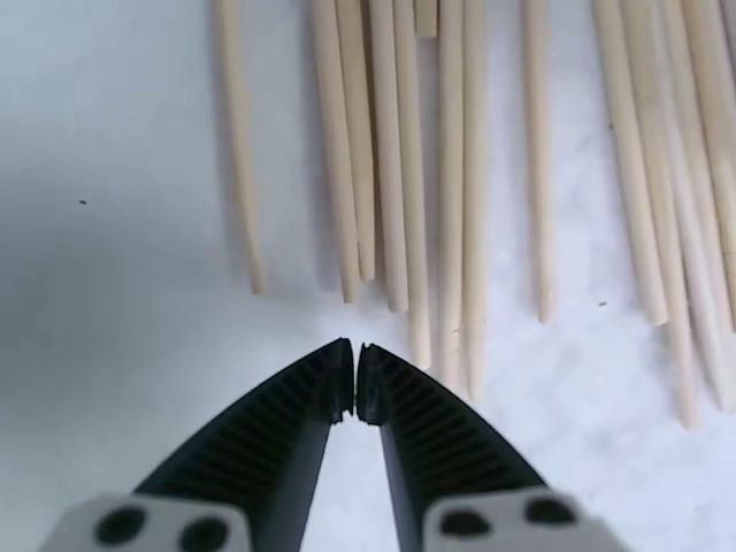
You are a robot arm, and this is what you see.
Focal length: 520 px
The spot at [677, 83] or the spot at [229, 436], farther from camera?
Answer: The spot at [677, 83].
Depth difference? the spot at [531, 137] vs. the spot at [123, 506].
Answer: 61 mm.
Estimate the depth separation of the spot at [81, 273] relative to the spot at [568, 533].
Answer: 58 mm.
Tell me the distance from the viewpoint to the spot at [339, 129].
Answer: 128 mm.
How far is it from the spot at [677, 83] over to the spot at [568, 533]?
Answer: 120 mm.
